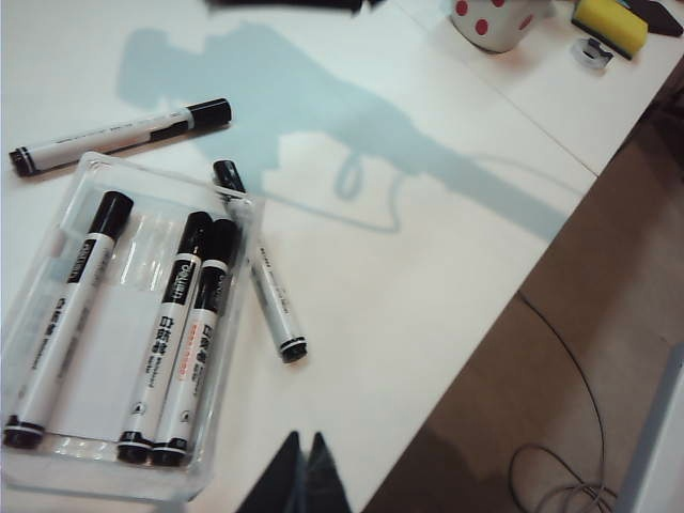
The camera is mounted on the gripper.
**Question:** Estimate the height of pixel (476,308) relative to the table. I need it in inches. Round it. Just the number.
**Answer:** 0

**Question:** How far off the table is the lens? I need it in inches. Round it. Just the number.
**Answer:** 11

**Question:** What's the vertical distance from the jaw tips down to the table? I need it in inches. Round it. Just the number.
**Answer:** 7

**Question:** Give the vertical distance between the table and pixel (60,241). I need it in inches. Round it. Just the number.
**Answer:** 1

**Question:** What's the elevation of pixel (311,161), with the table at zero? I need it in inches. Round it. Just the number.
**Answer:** 0

